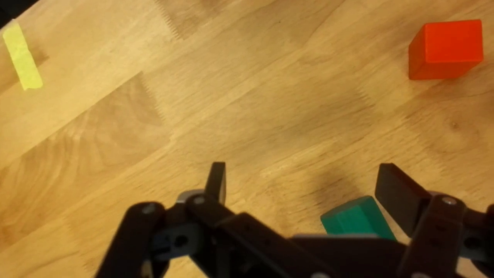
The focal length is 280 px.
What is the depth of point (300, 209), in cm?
22.0
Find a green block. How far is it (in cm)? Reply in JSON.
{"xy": [359, 220], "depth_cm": 17.5}
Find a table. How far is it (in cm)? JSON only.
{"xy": [232, 108], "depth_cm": 24.4}
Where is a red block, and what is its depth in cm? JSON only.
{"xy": [447, 48], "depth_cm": 18.0}
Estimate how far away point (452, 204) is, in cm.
11.3
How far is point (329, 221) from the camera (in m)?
0.18
